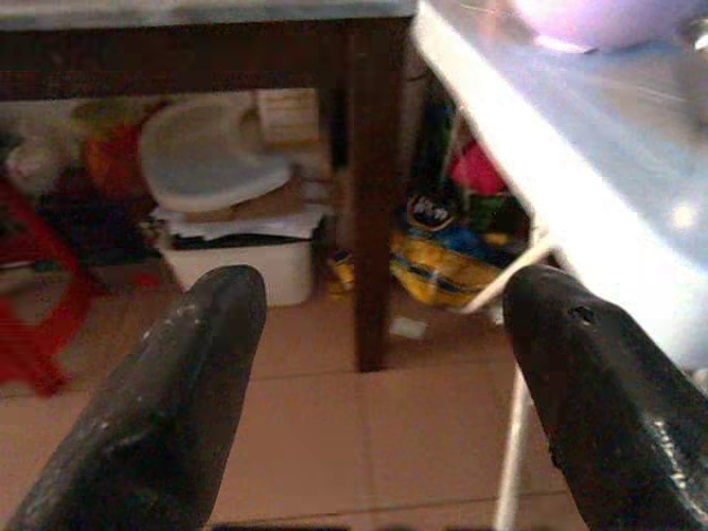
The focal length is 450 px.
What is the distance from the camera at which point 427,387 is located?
0.911 metres

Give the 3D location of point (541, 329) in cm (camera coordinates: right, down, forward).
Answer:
(3.4, 1.2, 8.5)

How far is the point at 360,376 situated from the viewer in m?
0.930

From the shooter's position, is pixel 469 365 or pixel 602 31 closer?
pixel 602 31

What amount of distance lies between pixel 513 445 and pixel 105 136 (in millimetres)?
1037

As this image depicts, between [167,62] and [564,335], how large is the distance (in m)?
0.523

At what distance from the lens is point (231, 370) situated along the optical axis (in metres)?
0.078

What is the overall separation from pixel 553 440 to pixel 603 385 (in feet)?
0.063

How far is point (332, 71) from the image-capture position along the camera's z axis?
0.512 m

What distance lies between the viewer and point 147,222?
1.115 metres

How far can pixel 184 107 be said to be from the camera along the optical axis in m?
1.103

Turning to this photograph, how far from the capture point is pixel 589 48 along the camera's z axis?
0.295m

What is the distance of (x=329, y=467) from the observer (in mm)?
812

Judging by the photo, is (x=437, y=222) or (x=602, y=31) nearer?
(x=602, y=31)

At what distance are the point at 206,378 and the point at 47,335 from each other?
1.001 m

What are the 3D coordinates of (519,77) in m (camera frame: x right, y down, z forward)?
(0.098, -0.114, 0.277)

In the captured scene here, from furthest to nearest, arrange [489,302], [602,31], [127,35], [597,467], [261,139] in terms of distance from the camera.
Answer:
[261,139] > [489,302] > [127,35] > [602,31] > [597,467]
